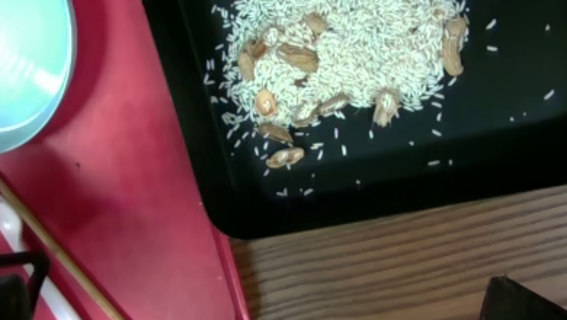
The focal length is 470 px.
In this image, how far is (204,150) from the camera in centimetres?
31.3

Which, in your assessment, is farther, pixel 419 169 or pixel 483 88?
pixel 419 169

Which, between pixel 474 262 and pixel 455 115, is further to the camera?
pixel 474 262

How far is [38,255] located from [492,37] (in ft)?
1.138

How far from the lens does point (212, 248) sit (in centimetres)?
35.4

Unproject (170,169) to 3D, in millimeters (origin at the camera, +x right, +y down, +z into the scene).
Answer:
(-83, 7, 342)

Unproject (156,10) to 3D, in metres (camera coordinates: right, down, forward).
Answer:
(-0.079, -0.092, 0.282)

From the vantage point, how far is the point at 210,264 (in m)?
0.358

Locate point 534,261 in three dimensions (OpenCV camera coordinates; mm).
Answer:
(164, 66, 324)

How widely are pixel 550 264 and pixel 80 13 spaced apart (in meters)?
0.360

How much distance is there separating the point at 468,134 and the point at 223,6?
0.582 feet

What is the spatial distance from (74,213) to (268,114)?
0.579 ft

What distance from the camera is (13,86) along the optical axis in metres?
0.338

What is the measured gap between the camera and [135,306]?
0.380 metres

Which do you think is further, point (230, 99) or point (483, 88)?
point (230, 99)

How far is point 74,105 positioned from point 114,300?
6.33 inches

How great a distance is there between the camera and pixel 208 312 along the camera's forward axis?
0.370 meters

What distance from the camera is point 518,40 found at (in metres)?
0.284

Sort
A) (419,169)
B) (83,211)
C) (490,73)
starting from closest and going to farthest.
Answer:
(490,73) → (419,169) → (83,211)

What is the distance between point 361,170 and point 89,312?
0.252 meters

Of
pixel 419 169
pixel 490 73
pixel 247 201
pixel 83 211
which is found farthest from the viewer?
pixel 83 211

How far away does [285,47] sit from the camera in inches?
11.87

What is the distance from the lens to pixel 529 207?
0.314 meters
